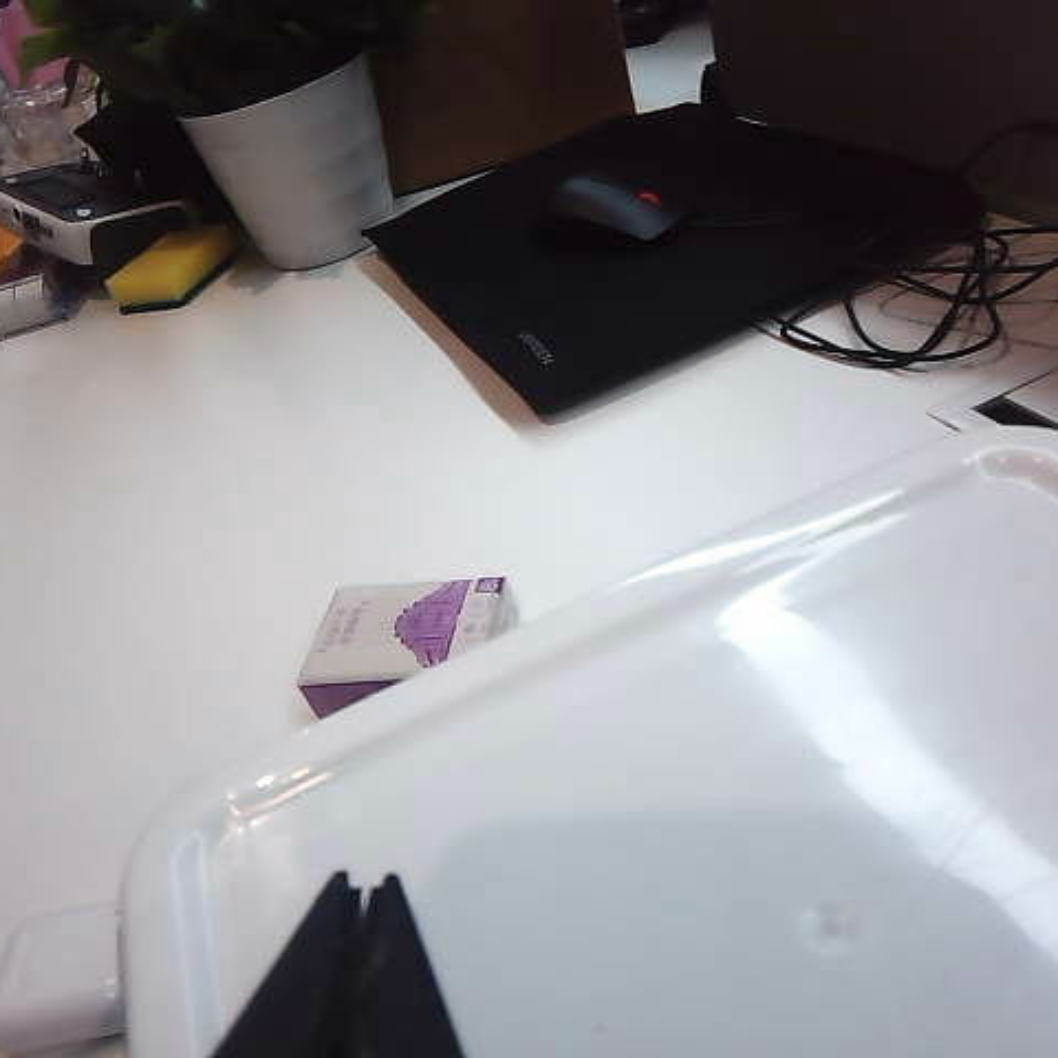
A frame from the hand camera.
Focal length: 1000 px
In a pixel editor, which arrow, left or right, would you hold to drag a marker placed on the mouse over to the potted plant?
Answer:
Left
If this image were mirrored left-to-right, would the potted plant then be to the right or left of the mouse?
Answer:
Right
